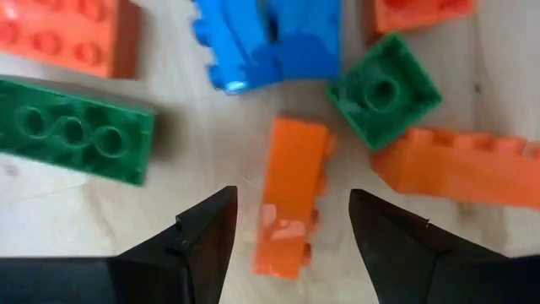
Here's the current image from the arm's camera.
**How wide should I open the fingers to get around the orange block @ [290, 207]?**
1.9cm

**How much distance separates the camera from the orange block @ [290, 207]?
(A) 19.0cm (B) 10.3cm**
B

